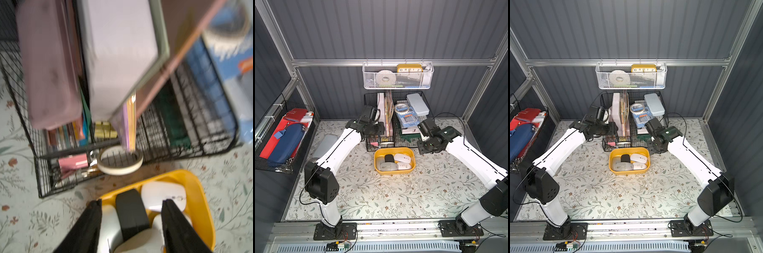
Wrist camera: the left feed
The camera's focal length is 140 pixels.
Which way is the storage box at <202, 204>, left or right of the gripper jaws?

I'm going with right.

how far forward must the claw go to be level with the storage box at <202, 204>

About 0.132 m, forward only.

